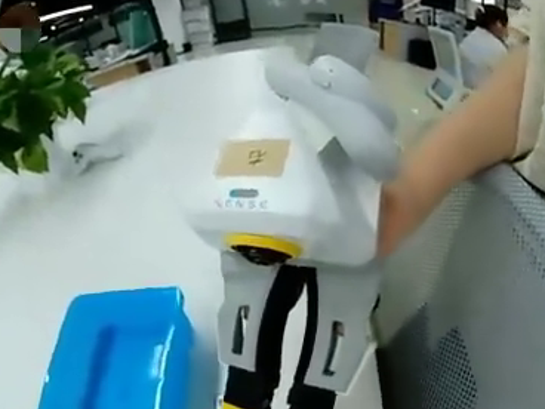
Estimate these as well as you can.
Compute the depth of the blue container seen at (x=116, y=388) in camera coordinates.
Depth: 22.0 centimeters.

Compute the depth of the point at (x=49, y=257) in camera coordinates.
Depth: 38.9 centimeters.

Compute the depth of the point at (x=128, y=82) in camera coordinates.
Depth: 139.6 centimeters.

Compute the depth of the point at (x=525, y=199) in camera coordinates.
Depth: 17.2 centimeters.

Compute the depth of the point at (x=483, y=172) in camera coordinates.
Depth: 21.2 centimeters.

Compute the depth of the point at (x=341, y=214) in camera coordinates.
Depth: 9.7 centimeters.

